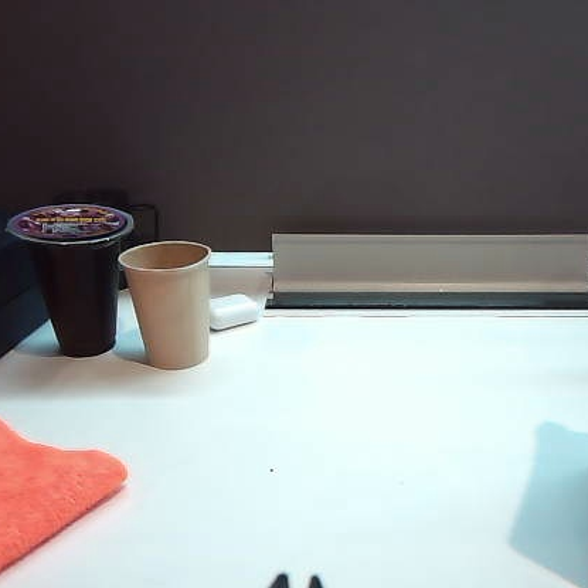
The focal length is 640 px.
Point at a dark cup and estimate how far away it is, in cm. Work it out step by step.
Position in the image: (74, 254)
Edges: (62, 206), (115, 329)
Span in pixels = sqrt((115 - 62)^2 + (329 - 206)^2) = 134 px
Physical span: about 11.6 cm
Depth = focal length * physical span / span in pixels = 640 * 11.6 / 134 = 55.4 cm
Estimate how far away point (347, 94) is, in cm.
70.2
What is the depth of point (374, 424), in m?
0.48
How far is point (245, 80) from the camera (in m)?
0.69
